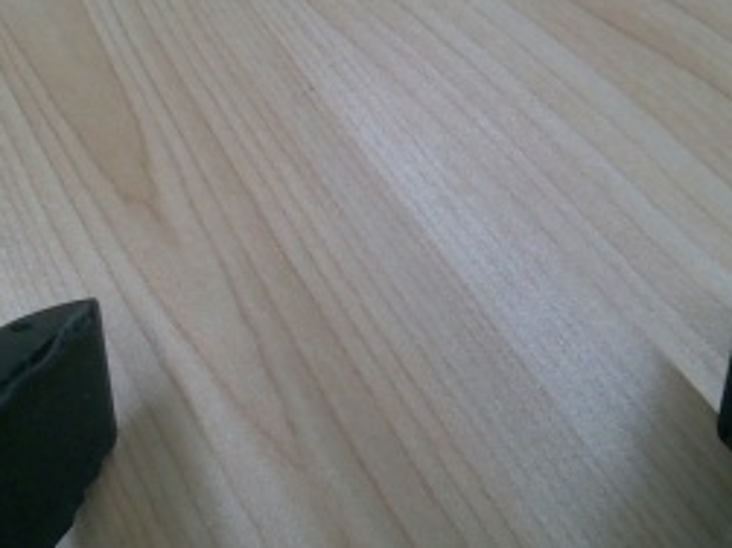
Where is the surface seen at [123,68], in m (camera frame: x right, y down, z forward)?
(-0.049, -0.042, 0.128)

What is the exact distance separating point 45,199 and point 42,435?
60 millimetres

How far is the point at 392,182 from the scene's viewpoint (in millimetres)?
116

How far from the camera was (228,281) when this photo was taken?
0.107 meters

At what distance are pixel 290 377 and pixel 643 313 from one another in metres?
0.058

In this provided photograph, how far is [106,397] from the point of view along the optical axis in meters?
0.088

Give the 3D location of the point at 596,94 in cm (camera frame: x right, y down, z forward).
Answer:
(4.6, -3.6, 12.6)

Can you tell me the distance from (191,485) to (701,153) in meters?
0.107

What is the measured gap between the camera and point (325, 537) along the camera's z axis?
0.089 meters

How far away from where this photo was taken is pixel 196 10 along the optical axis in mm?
136

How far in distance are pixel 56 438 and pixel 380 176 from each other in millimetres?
70

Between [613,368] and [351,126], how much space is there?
0.064 meters

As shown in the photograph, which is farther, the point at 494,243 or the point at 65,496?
the point at 494,243

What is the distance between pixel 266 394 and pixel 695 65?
4.24 inches

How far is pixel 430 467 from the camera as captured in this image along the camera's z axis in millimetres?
93

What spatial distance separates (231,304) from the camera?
0.105 meters

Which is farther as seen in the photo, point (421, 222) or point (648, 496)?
point (421, 222)

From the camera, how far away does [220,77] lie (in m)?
0.127

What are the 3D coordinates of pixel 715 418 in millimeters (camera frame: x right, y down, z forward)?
(53, 22, 97)

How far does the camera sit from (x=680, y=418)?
0.317ft

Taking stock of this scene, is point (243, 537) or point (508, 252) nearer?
point (243, 537)
